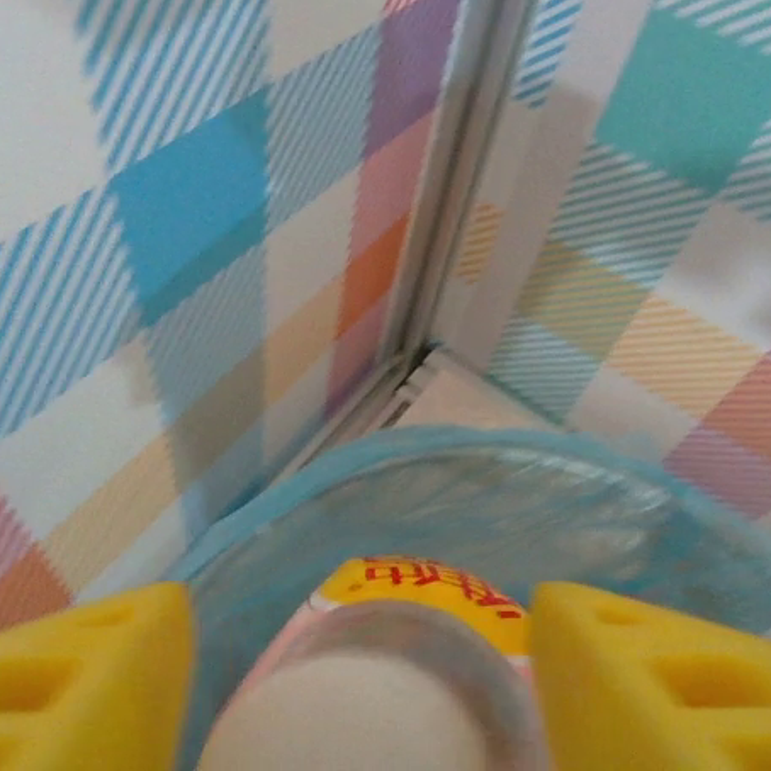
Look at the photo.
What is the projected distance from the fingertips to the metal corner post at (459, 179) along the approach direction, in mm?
433 mm
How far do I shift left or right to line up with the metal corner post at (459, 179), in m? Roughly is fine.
0.08 m right
